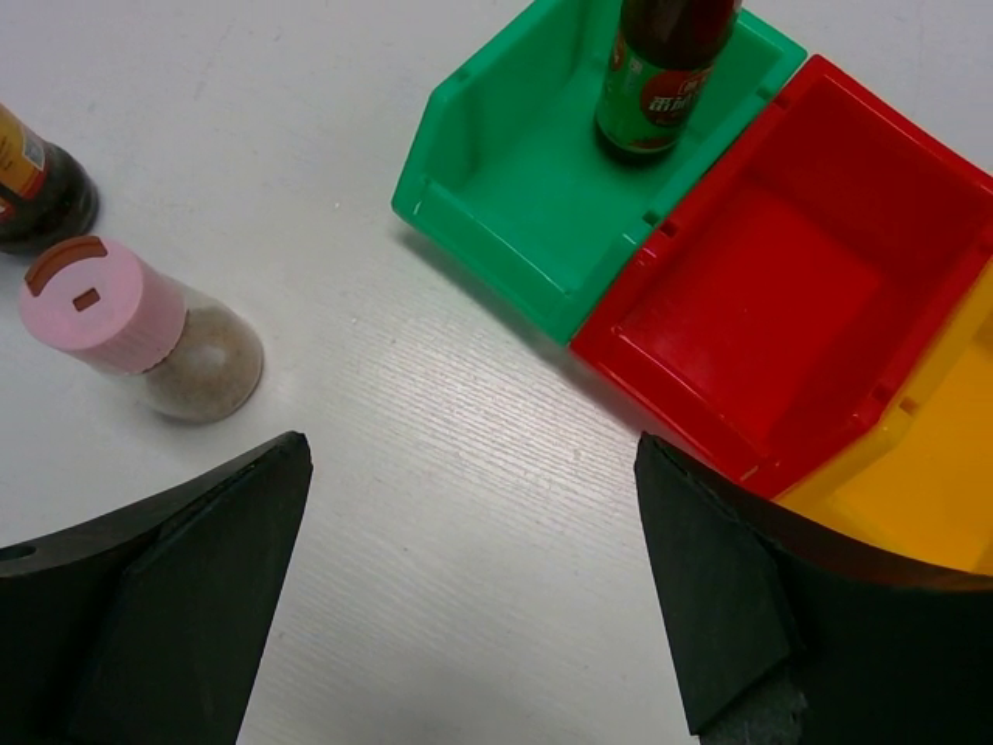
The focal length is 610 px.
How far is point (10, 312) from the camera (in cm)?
33.3
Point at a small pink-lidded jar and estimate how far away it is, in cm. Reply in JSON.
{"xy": [95, 303], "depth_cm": 22.4}
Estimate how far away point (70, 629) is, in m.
0.067
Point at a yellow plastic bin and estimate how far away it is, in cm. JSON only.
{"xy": [908, 489], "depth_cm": 31.6}
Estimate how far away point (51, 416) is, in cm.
32.0
